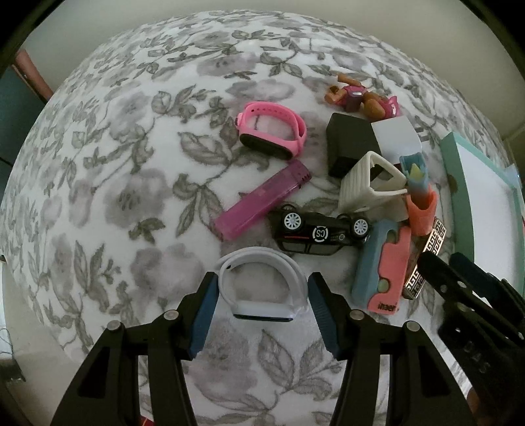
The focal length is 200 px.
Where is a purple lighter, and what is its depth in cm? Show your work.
Pixel: (270, 194)
Opposite edges: (219, 233), (305, 166)
Span in pixels = sqrt((305 - 219)^2 + (233 - 166)^2) = 109 px
Real span: about 8.1 cm
Depth = focal length * real span / span in pixels = 200 * 8.1 / 109 = 14.9 cm
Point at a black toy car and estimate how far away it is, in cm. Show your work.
Pixel: (308, 232)
Opposite edges: (313, 254), (320, 213)
Span in pixels = sqrt((320 - 313)^2 + (254 - 213)^2) = 42 px
Real span: about 2.6 cm
Depth = focal length * real span / span in pixels = 200 * 2.6 / 42 = 12.4 cm
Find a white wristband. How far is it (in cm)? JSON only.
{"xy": [250, 309], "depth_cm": 11.7}
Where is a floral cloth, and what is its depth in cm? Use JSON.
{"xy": [126, 167], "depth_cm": 15.7}
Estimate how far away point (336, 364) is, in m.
0.123
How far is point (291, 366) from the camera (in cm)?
12.4
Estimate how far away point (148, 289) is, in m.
0.135
